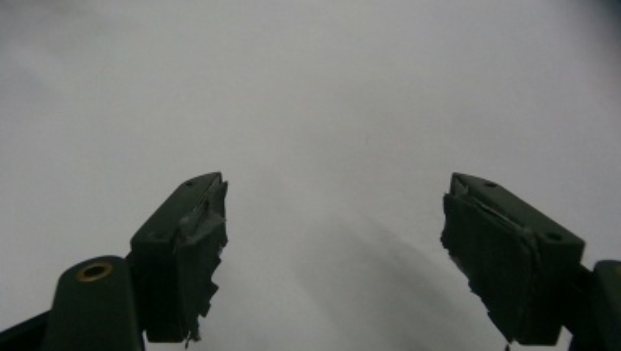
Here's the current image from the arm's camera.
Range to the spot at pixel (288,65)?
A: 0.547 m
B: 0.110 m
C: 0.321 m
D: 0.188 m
D: 0.188 m
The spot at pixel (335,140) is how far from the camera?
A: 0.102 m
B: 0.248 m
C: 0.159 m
C: 0.159 m
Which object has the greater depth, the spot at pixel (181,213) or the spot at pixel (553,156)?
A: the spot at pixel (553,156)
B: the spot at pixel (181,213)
A: the spot at pixel (553,156)
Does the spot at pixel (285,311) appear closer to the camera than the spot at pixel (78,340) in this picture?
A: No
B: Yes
A: No
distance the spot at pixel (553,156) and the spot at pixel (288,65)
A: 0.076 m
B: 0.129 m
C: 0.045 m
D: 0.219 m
B: 0.129 m
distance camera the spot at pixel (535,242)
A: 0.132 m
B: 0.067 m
B: 0.067 m
